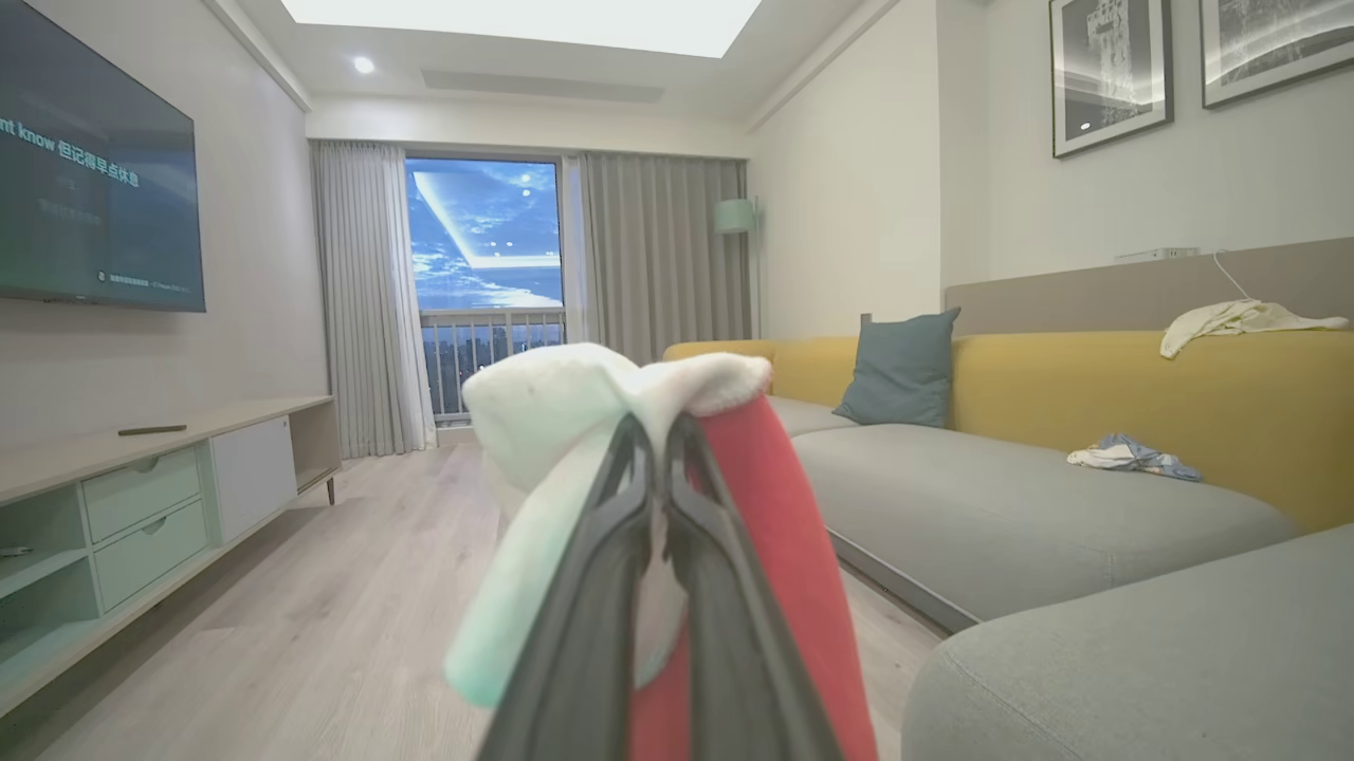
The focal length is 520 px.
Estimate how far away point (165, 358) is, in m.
1.671
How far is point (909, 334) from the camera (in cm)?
186.9
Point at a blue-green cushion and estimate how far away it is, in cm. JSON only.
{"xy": [899, 366], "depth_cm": 185.9}
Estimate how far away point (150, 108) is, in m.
1.494
